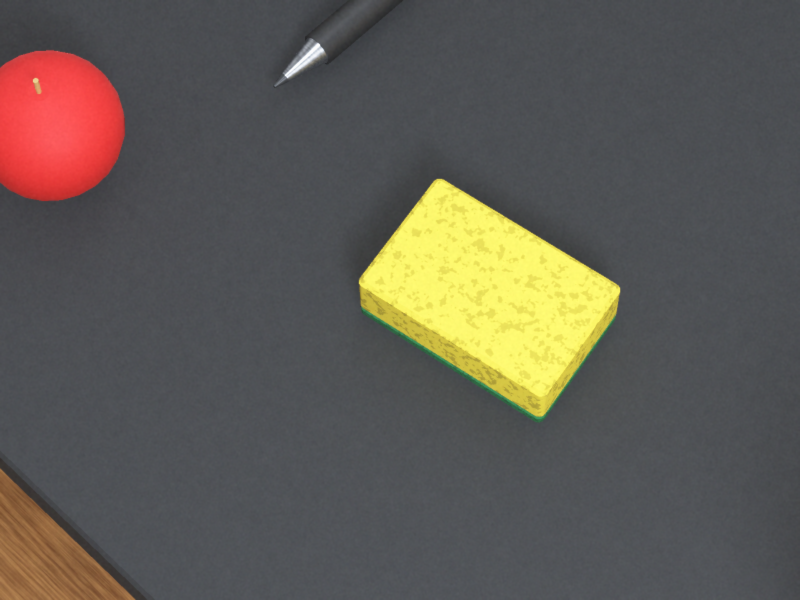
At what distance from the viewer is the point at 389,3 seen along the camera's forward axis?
3.906ft

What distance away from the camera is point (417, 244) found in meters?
1.112

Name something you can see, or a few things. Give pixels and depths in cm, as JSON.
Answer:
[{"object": "sponge", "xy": [488, 299], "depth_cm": 110.1}]

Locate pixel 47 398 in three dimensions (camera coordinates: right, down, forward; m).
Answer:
(-0.162, 0.045, 1.120)

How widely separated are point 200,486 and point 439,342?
0.126 m

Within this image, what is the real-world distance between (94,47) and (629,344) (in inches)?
11.90

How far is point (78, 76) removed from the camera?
112.1cm

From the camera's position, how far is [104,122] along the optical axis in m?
1.122

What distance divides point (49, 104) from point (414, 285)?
18.6 centimetres

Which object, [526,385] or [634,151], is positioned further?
[634,151]

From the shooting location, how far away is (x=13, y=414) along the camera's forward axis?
111.7 cm

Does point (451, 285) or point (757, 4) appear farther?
point (757, 4)

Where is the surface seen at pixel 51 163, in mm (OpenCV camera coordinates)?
(-159, -62, 1113)

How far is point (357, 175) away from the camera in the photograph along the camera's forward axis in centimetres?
116.6

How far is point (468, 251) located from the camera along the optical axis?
111.1 cm

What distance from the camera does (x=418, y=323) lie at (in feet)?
3.610
